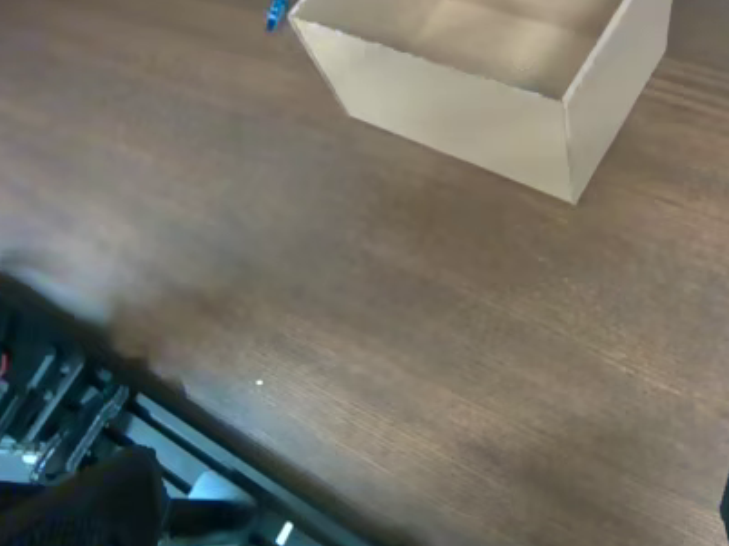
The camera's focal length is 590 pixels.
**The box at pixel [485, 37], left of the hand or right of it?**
right

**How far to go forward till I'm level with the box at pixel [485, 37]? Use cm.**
about 41.1 centimeters

